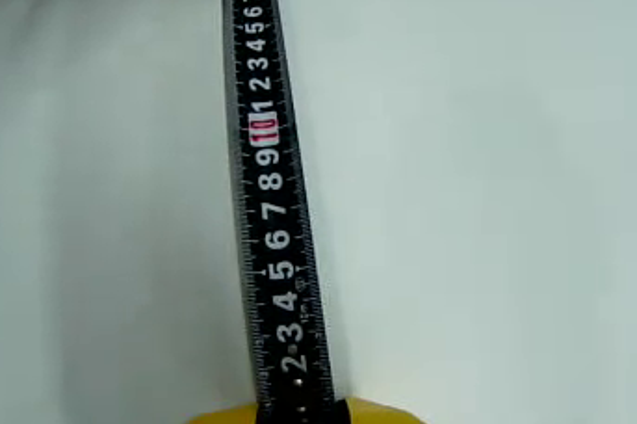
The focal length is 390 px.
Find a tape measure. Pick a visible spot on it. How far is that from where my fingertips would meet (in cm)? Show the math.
Where the fingertips would meet: pixel (315, 395), depth ≈ 12.5 cm
Tape measure: pixel (283, 292), depth ≈ 11.8 cm
Forward = object depth - fingertip depth = 11.8 - 12.5 = -0.7 cm
Right of the fingertips ≈ -1.0 cm
Down from the fingertips ≈ -3.8 cm
Total distance = √(forward² + right² + down²) = √((-0.7)² + (-1.0)² + (-3.8)²) = 4.0 cm
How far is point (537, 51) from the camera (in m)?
0.157
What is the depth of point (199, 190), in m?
0.145
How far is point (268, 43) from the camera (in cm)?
14.1
